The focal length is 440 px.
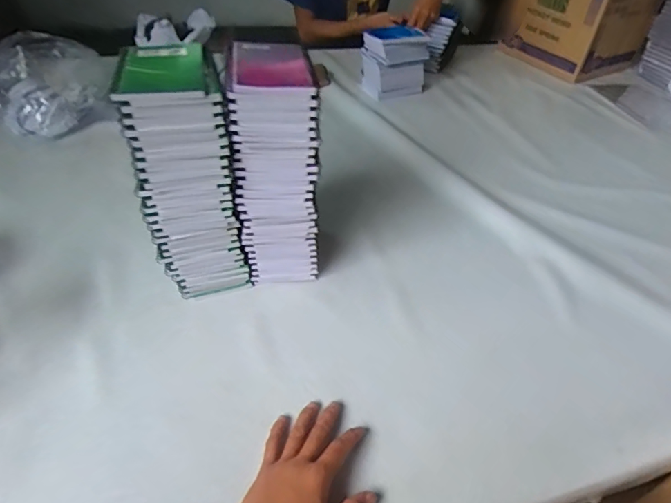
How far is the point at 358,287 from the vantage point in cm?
61.9

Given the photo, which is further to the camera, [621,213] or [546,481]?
[621,213]

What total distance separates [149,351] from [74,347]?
0.290 feet

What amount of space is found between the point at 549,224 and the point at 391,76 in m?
0.528

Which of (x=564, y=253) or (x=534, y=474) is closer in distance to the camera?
(x=534, y=474)

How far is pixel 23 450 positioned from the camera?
17.44 inches

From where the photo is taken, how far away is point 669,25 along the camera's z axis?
1160 millimetres

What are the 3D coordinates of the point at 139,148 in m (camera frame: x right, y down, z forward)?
(-0.192, -0.101, 0.433)

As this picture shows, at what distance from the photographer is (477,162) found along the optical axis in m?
0.994

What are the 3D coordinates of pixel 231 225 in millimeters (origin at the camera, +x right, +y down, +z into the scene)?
(-125, -31, 530)

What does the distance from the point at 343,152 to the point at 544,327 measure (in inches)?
16.83

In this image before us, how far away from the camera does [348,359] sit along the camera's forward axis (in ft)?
1.767

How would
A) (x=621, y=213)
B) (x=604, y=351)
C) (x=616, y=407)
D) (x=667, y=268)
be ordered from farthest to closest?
1. (x=621, y=213)
2. (x=667, y=268)
3. (x=604, y=351)
4. (x=616, y=407)

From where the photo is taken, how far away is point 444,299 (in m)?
0.614

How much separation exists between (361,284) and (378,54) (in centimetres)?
65.1

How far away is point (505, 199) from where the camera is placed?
822 millimetres

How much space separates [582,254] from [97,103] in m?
0.957

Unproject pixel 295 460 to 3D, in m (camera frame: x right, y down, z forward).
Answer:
(-0.038, 0.198, 0.416)

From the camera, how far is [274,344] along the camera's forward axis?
545mm

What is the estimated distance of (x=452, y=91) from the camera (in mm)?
1139

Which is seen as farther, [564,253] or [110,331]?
[564,253]

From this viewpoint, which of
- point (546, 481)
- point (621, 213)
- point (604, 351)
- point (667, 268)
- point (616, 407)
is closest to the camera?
point (546, 481)

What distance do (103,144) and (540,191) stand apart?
2.886ft
